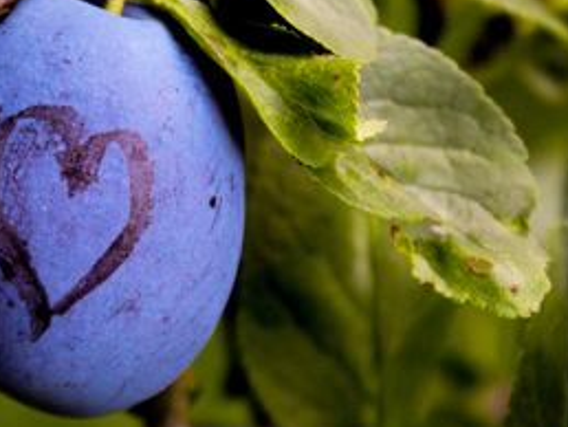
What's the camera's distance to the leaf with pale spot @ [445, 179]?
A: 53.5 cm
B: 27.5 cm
B: 27.5 cm

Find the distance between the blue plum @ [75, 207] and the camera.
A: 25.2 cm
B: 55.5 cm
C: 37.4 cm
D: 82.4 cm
A: 25.2 cm

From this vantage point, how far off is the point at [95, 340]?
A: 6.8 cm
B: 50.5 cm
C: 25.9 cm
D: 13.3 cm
C: 25.9 cm

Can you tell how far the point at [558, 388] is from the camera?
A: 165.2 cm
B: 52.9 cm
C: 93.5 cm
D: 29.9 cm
D: 29.9 cm

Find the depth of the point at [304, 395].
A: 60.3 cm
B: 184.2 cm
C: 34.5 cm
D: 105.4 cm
C: 34.5 cm

